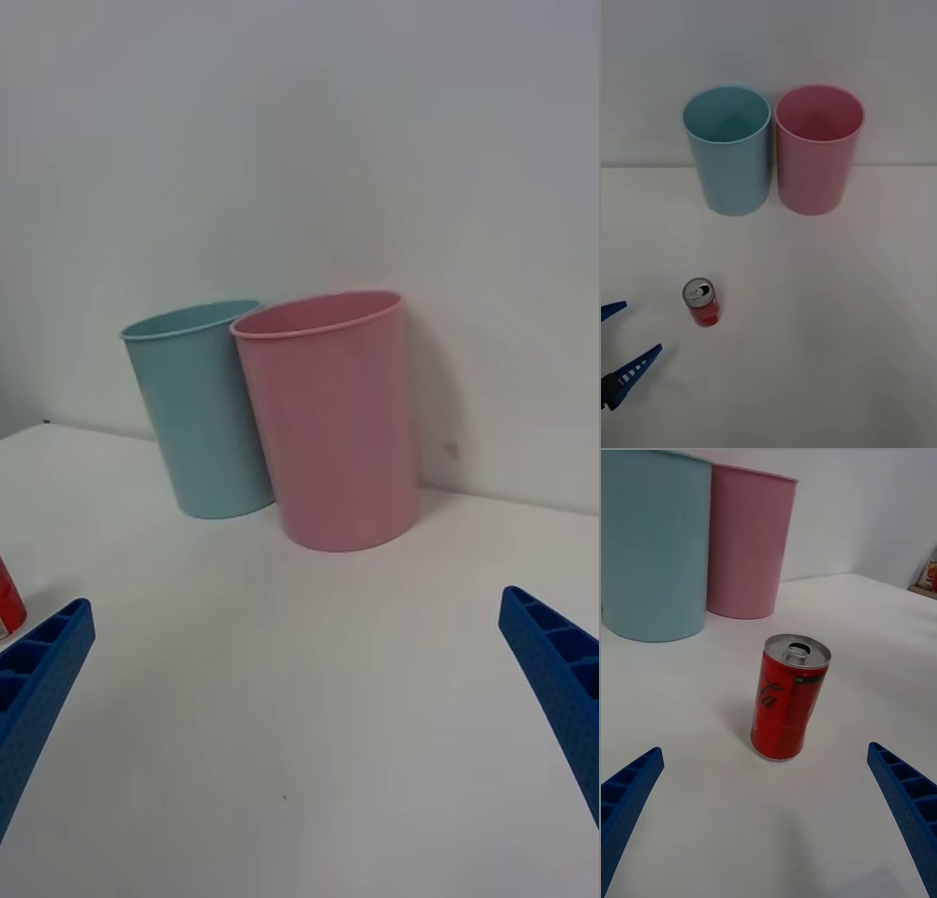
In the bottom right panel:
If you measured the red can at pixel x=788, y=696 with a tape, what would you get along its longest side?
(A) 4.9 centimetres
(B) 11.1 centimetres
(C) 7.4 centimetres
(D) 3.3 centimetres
(B) 11.1 centimetres

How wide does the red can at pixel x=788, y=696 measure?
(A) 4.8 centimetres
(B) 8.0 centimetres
(A) 4.8 centimetres

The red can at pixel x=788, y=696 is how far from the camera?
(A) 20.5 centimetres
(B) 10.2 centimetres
(A) 20.5 centimetres

